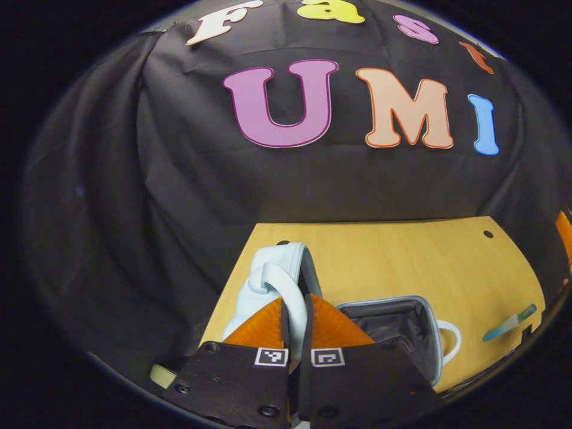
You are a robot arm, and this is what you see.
Say how far the surface at (x=341, y=353) is from the surface at (x=318, y=152).
58.0 cm.

How far is it from the surface at (x=314, y=255) over to the surface at (x=408, y=139)?
51.9 cm.

How much farther into the scene does the surface at (x=223, y=159) lie than the surface at (x=216, y=109)?
10.7 cm.

Need depth of the surface at (x=158, y=220) from the camera.
65.7 cm.

The surface at (x=314, y=255) is how far from the camera?
55.6 cm.

Straight-line distance, the surface at (x=158, y=220) to the surface at (x=223, y=159)?
39.7 cm.

Work out whether the surface at (x=341, y=353) or the surface at (x=408, y=139) is the more distant one.
The surface at (x=408, y=139).

is the surface at (x=318, y=152) further away than 71 cm from cam
No.

